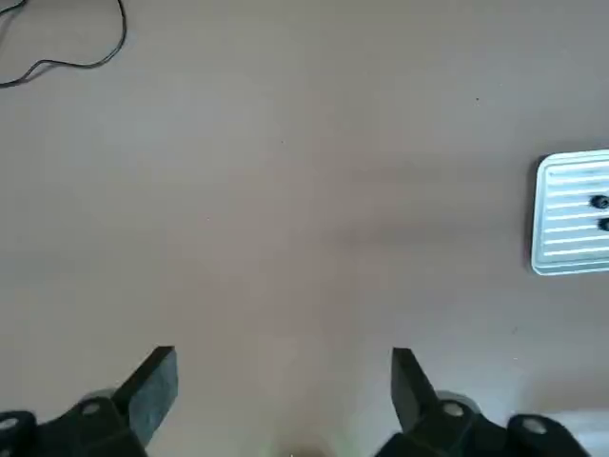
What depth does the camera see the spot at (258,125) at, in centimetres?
55.4
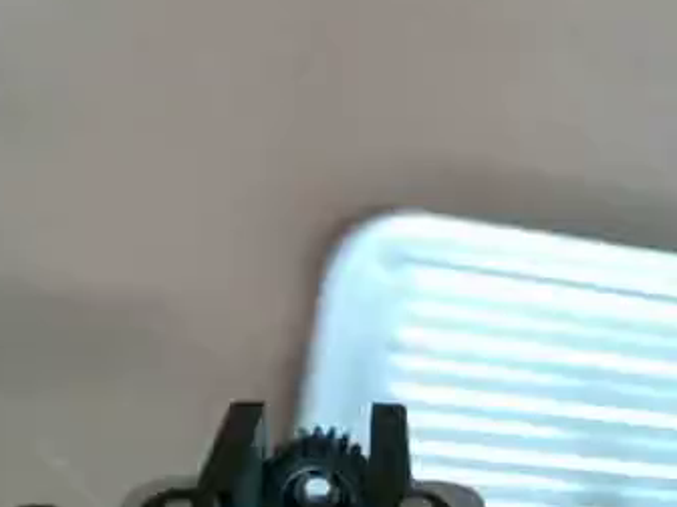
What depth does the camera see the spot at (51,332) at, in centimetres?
26.2
